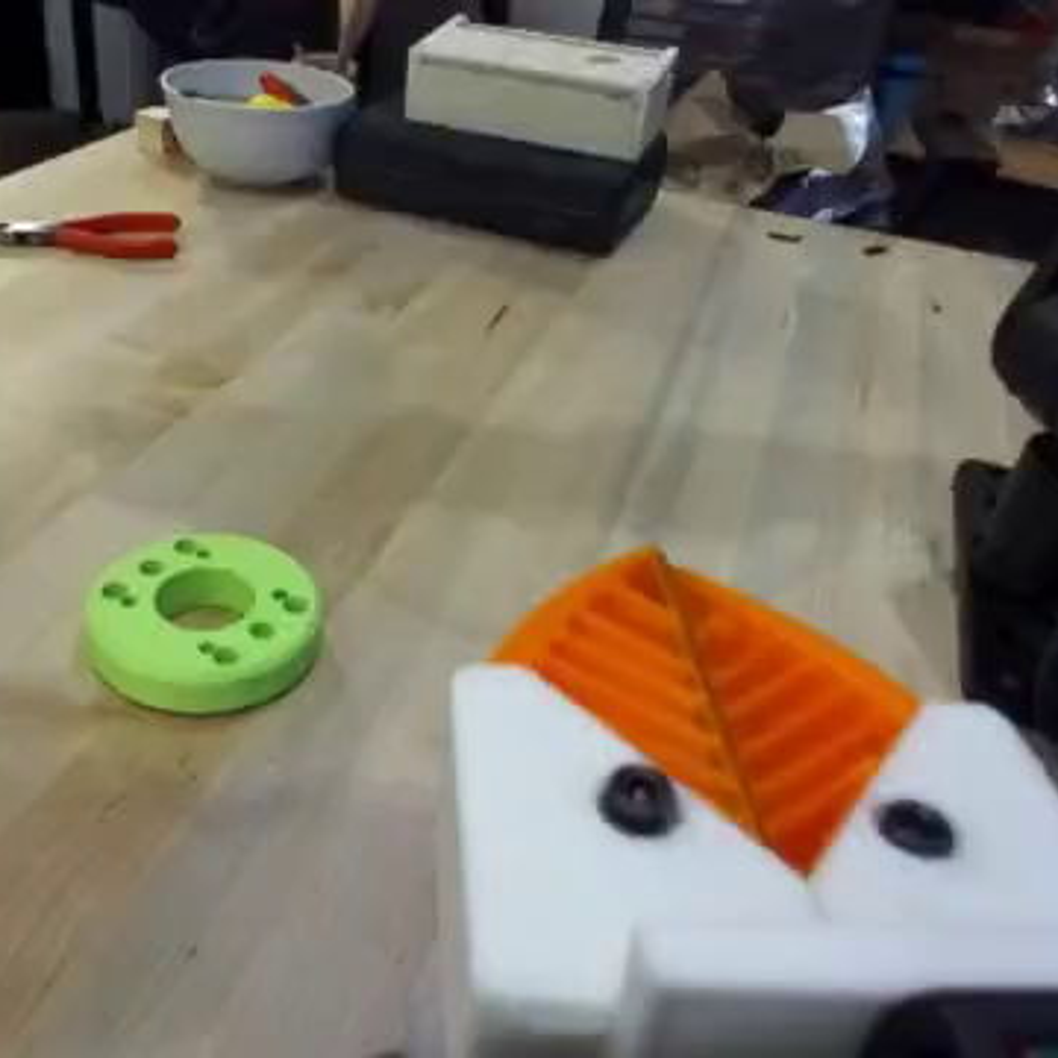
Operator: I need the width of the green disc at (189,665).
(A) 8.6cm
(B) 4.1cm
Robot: A
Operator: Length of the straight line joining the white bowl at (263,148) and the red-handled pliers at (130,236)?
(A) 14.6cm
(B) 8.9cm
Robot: A
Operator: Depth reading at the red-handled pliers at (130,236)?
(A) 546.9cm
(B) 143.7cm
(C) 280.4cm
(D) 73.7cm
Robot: D
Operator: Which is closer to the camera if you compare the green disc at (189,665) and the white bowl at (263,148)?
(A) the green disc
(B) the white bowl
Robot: A
